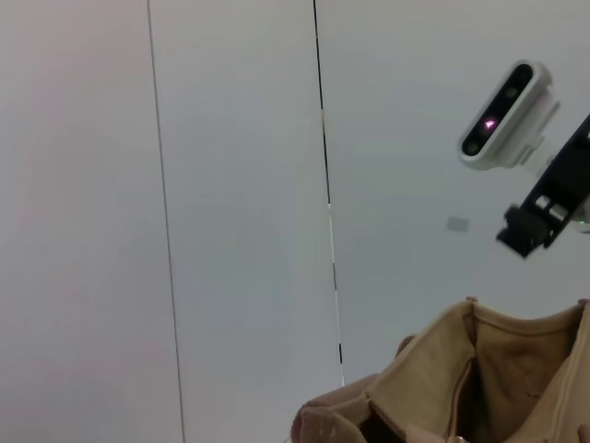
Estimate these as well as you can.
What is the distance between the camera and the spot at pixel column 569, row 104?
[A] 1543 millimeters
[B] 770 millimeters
[B]
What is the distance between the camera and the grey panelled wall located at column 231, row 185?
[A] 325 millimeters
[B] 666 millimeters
[B]
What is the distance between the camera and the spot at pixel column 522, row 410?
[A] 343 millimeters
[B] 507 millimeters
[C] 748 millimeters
[A]
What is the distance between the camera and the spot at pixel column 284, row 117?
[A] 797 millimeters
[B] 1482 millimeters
[A]
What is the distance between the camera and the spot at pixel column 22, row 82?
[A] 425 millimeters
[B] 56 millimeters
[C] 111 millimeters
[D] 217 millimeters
[A]
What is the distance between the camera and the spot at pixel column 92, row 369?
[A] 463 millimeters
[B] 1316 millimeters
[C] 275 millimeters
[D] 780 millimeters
[A]
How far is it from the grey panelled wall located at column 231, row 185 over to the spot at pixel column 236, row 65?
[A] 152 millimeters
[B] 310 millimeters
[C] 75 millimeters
[A]
